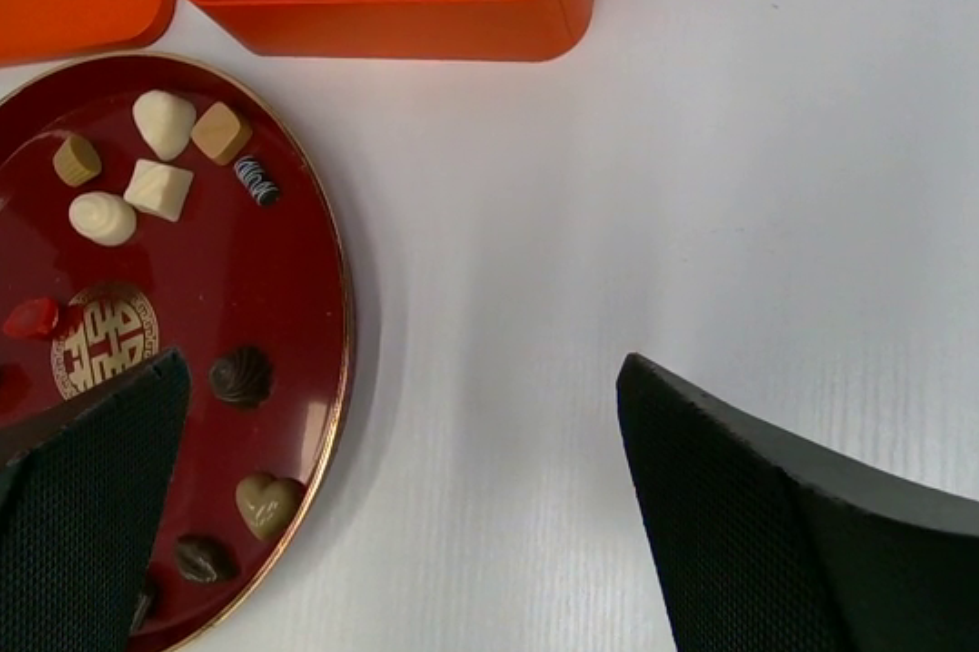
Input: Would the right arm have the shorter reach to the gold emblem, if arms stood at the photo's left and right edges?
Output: No.
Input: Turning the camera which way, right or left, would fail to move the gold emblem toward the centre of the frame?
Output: Right.
